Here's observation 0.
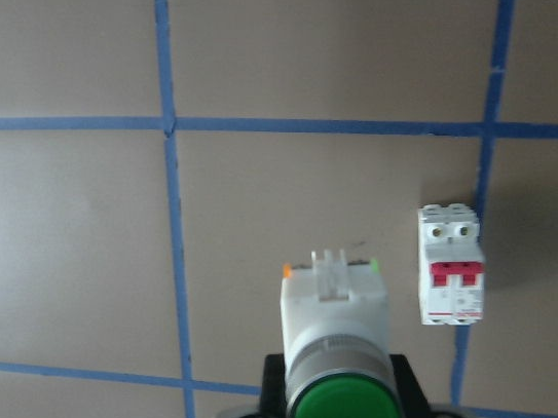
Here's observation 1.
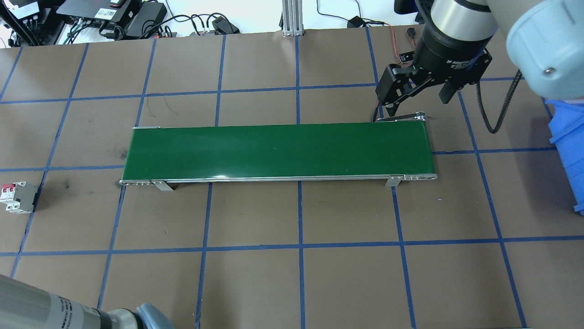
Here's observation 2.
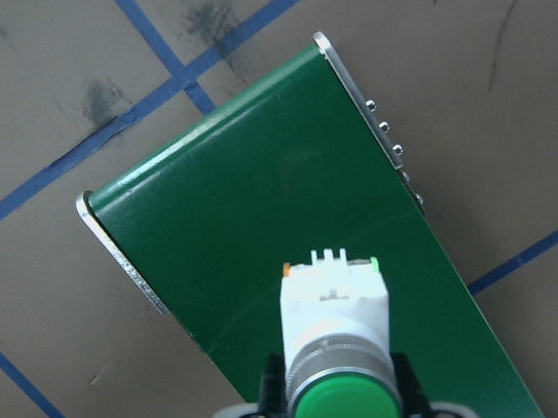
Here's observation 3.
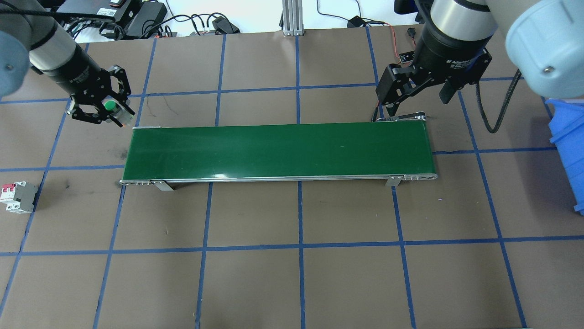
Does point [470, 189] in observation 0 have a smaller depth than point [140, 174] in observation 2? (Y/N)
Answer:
N
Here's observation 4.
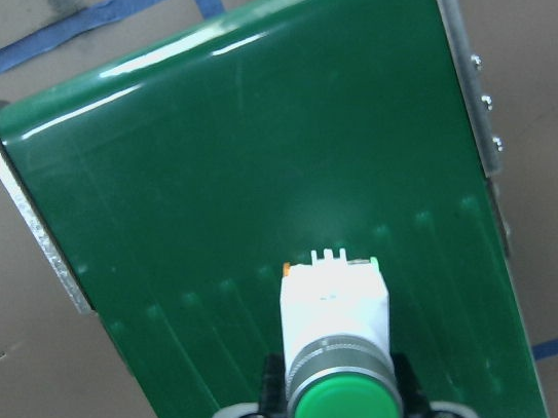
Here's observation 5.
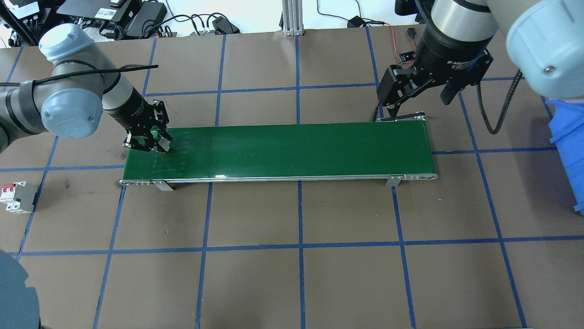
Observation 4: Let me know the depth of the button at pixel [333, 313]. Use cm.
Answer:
13.7 cm
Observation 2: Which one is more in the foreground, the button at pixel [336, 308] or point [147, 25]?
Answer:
the button at pixel [336, 308]
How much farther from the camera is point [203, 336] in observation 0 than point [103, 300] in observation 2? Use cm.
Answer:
8.0 cm
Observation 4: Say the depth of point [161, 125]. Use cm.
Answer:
16.0 cm
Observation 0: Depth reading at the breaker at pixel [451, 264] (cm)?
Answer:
30.6 cm
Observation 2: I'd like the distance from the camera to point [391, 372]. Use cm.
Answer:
13.2 cm
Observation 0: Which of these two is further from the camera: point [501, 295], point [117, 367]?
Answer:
point [117, 367]
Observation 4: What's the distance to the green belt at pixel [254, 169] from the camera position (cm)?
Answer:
16.2 cm
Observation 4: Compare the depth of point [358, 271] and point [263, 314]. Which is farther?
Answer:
point [263, 314]
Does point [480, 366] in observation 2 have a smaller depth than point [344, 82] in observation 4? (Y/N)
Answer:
N
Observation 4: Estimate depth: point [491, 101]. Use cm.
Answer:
21.5 cm
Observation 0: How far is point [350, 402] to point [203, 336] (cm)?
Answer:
32.9 cm
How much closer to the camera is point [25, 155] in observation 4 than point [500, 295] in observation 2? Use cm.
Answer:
18.4 cm
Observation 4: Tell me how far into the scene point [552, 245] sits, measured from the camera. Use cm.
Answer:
23.4 cm
